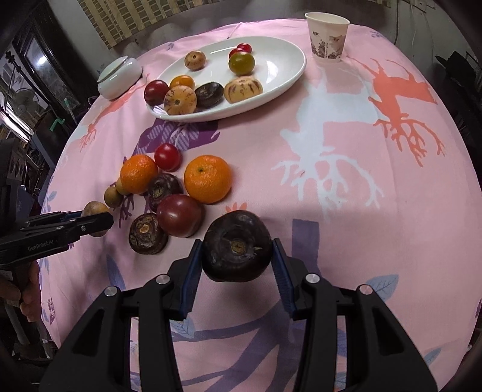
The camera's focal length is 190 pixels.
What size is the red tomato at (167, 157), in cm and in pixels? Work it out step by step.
Real span ≈ 2.9 cm
Edge pixels: (157, 166), (177, 149)
Span in the image = √((177 − 157)² + (166 − 149)²) = 26 px
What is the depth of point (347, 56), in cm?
21.9
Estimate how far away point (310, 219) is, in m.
0.149
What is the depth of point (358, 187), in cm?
14.4
